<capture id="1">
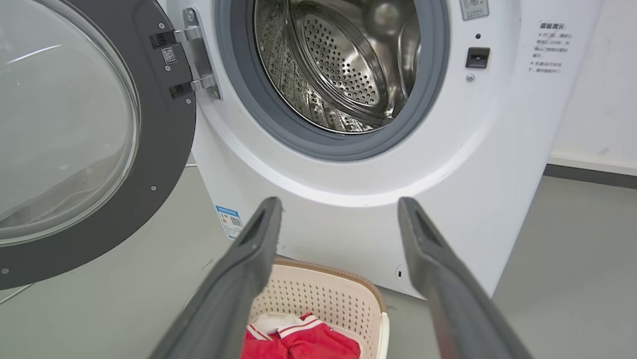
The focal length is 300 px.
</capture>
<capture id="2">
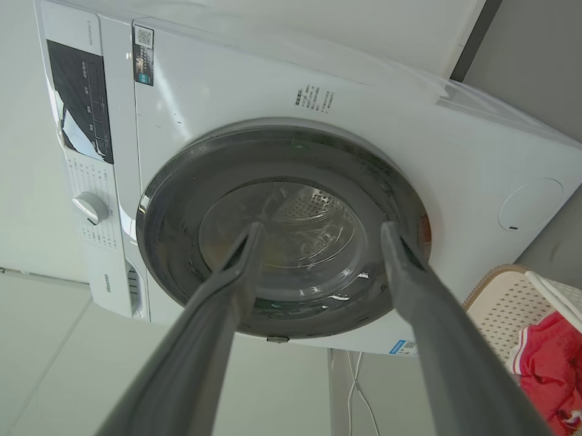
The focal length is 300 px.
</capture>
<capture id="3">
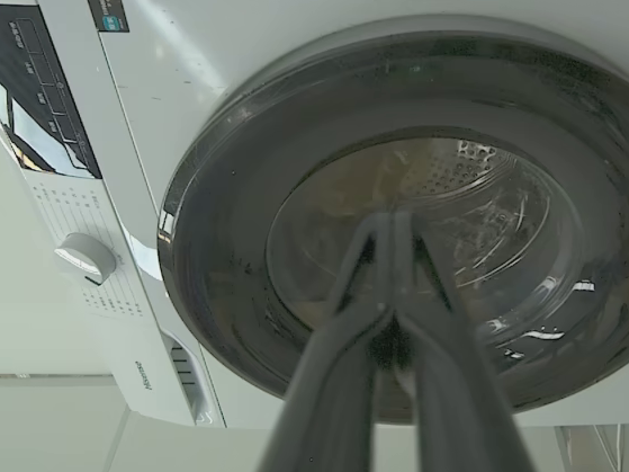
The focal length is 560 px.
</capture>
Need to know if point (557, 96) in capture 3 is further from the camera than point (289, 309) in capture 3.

nope

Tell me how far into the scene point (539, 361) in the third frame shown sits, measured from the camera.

59.1 cm

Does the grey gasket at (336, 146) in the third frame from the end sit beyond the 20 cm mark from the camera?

yep

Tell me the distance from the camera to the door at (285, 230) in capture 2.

59.8 cm

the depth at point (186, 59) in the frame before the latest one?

37.4 cm

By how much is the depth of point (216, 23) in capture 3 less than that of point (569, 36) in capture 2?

13.7 cm

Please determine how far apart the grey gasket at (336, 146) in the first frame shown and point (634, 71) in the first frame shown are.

80.5 cm

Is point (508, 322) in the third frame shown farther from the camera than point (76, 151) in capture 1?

yep

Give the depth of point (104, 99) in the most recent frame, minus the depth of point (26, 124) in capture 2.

-71.1 cm

